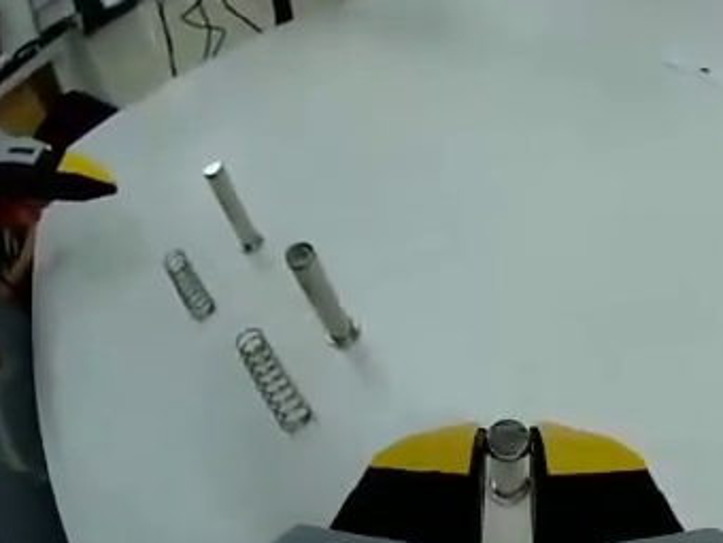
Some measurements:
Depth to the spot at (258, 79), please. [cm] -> 44.6
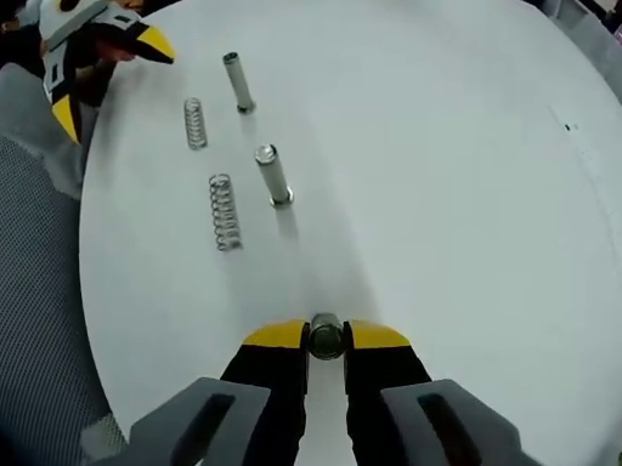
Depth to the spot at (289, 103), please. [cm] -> 19.8
